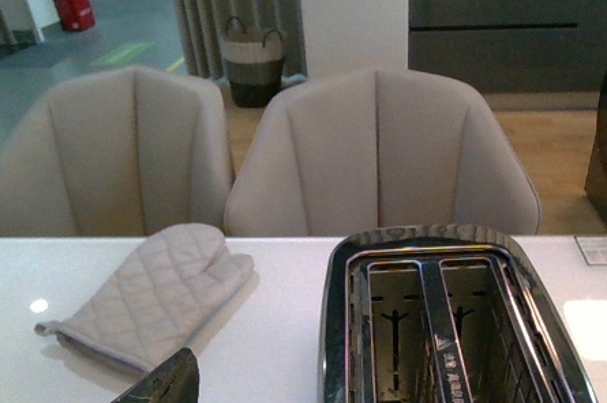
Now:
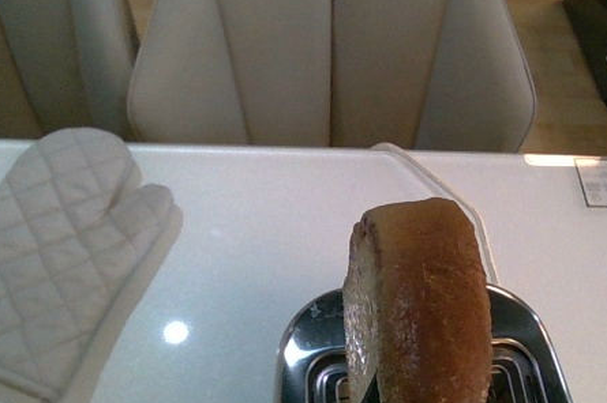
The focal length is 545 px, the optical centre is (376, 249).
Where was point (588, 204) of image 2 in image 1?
[588, 263]
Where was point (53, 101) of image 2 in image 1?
hidden
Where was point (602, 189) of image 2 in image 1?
[600, 254]
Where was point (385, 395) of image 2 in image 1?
on the gripper
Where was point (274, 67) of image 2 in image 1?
[333, 194]
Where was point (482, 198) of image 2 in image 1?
hidden
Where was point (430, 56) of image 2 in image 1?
[453, 182]
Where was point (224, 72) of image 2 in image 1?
[295, 197]
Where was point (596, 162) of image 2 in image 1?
[593, 238]
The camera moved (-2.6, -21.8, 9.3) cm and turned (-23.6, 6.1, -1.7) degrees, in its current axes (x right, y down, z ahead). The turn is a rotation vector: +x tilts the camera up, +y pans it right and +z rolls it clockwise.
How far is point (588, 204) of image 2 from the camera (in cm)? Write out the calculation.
Match in image 1: (588, 263)
Lens distortion: small
Corrected for the turn = (588, 263) rotated by (23.6, -6.1, 1.7) degrees = (539, 37)
Disparity in y = 37 - 204 = -167 px
Pixels from centre = 37 - 249 = -212 px
Depth = (focal length · move down - pixels from centre · move ahead) / disparity = (545 · (-21.8) - (-212) · 9.3) / (-167) = (-11881 - (-1971.6)) / (-167) = -9909.4 / (-167) = 59.3 cm
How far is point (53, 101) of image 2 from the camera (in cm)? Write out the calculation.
Match in image 1: hidden, so can't triangulate
Depth by eye ≈ 76.4 cm
